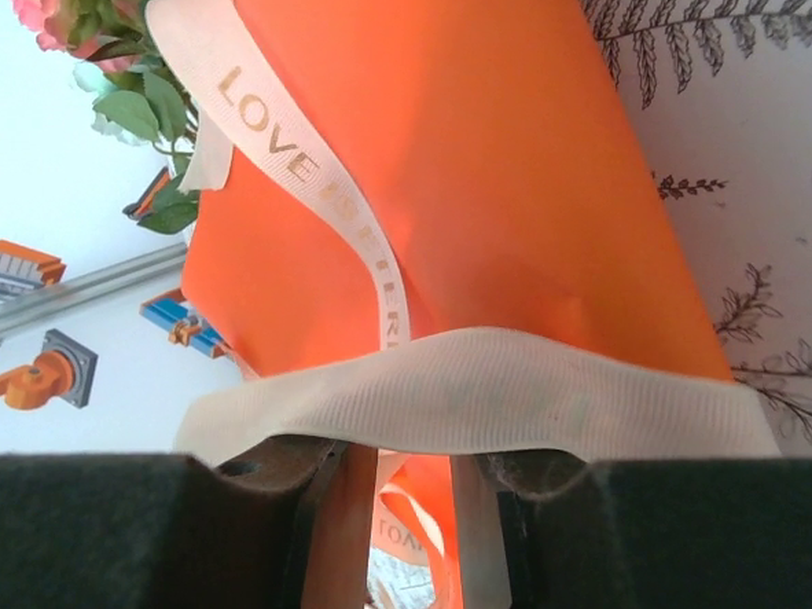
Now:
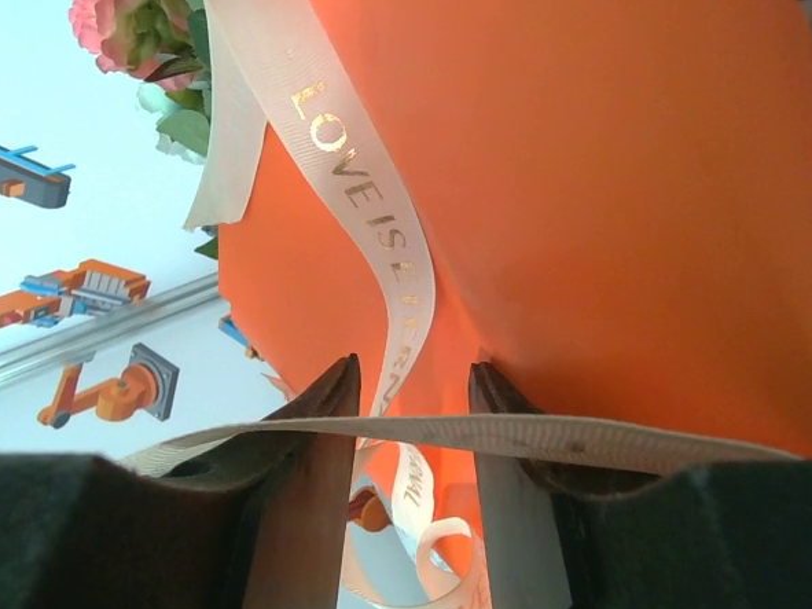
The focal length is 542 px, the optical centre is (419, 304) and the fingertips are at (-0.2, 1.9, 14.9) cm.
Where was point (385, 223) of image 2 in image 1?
[333, 192]
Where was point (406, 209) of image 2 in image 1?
[345, 176]
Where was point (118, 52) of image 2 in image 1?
[60, 31]
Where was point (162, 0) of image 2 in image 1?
out of view
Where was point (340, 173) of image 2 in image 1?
[275, 151]
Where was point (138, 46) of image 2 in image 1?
[79, 26]
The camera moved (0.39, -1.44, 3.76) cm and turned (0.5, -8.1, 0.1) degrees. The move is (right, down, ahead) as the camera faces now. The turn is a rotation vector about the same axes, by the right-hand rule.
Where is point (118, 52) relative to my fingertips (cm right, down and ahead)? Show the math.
Match in image 1: (60, 31)
Lens distortion: small
Without the rotation = (60, 31) rotated by (-0.5, 8.1, -0.1) degrees = (162, 58)
Parallax in x = 162 - 118 = 44 px
Pixels from centre = 162 - 419 = -257 px
Depth = (focal length * move right - pixels from centre * move ahead) / parallax = (542 * 0.39 - (-257) * 3.76) / 44 = (211.38 - (-966.32)) / 44 = 1177.7 / 44 = 26.8 cm
Right of the camera ≈ -15.0 cm
Down from the camera ≈ -12.6 cm
From the fingertips = (right, down, depth) - fingertips = (-15.0, -12.6, 26.8) - (-0.2, 1.9, 14.9) = (-14.8, -14.5, 11.9) cm
Between the fingers? no
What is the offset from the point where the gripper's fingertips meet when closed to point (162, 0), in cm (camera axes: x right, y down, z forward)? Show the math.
Match in image 1: out of view, so can't triangulate
Depth ≈ 26.0 cm
Right of the camera ≈ -12.5 cm
Down from the camera ≈ -14.8 cm
From the fingertips = (right, down, depth) - fingertips = (-12.5, -14.8, 26.0) - (-0.2, 1.9, 14.9) = (-12.3, -16.7, 11.1) cm
Between the fingers? no
